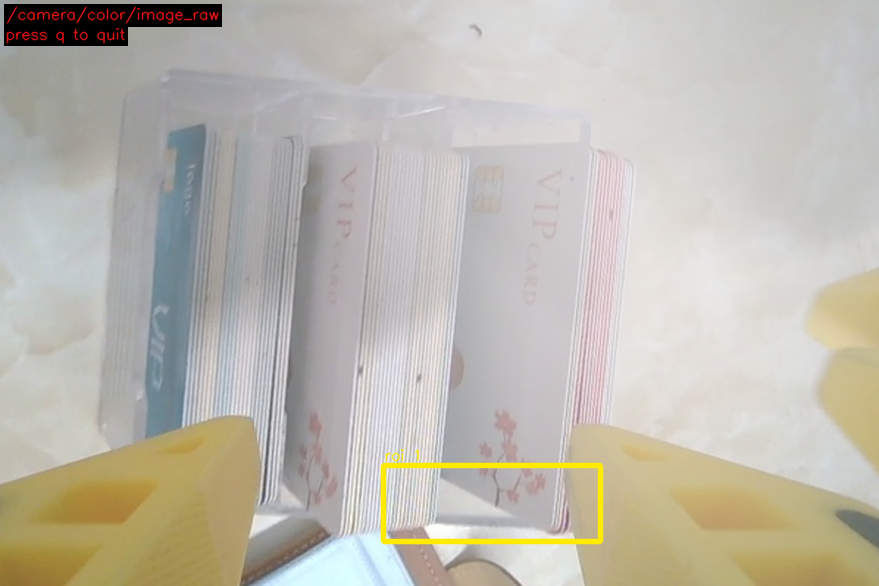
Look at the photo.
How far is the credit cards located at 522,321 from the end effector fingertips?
51 millimetres
